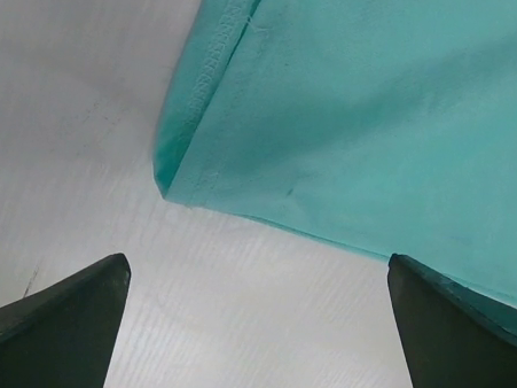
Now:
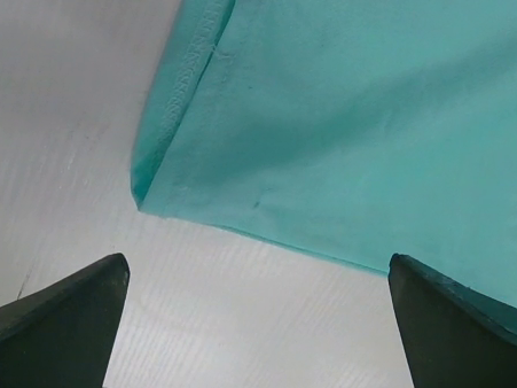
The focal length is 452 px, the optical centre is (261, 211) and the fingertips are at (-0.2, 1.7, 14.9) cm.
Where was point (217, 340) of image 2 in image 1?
[236, 340]
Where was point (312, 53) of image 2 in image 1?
[353, 28]
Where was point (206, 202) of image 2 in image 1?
[237, 190]
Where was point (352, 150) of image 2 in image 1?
[391, 135]
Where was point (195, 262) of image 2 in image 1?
[218, 256]
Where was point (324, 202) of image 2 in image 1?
[359, 191]
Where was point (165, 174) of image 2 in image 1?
[193, 157]
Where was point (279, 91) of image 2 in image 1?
[316, 68]
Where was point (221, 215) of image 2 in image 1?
[251, 204]
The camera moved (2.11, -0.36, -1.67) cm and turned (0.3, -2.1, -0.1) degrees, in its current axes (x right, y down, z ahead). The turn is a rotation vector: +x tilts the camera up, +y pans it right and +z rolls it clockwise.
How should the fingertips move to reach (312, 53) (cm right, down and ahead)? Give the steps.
Match in image 1: (353, 28)
Lens distortion: small
Without the rotation = (353, 28) rotated by (-0.3, 2.1, 0.1) degrees = (370, 29)
Shift in x = 370 - 312 = 58 px
Pixels from centre = 370 - 261 = 109 px
Depth = (focal length * move right - pixels from centre * move ahead) / shift = (452 * 2.11 - 109 * (-1.67)) / 58 = (953.72 - (-182.03)) / 58 = 1135.75 / 58 = 19.6 cm
Right of the camera = (x - centre x) * depth / focal length = (312 - 261) * 19.6 / 452 = 2.2 cm
Down from the camera = (y - centre y) * depth / focal length = (53 - 211) * 19.6 / 452 = -6.9 cm
Offset = (right, down, depth) - fingertips = (2.2, -6.9, 19.6) - (-0.2, 1.7, 14.9) = (2.4, -8.6, 4.7) cm
Between the fingers? no
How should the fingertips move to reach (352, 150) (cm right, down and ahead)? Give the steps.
Match in image 1: (391, 135)
Lens distortion: small
Without the rotation = (391, 135) rotated by (-0.3, 2.1, 0.1) degrees = (409, 137)
Shift in x = 409 - 352 = 57 px
Pixels from centre = 409 - 261 = 148 px
Depth = (focal length * move right - pixels from centre * move ahead) / shift = (452 * 2.11 - 148 * (-1.67)) / 57 = (953.72 - (-247.16)) / 57 = 1200.88 / 57 = 21.1 cm
Right of the camera = (x - centre x) * depth / focal length = (352 - 261) * 21.1 / 452 = 4.2 cm
Down from the camera = (y - centre y) * depth / focal length = (150 - 211) * 21.1 / 452 = -2.8 cm
Offset = (right, down, depth) - fingertips = (4.2, -2.8, 21.1) - (-0.2, 1.7, 14.9) = (4.4, -4.5, 6.2) cm
Between the fingers? no
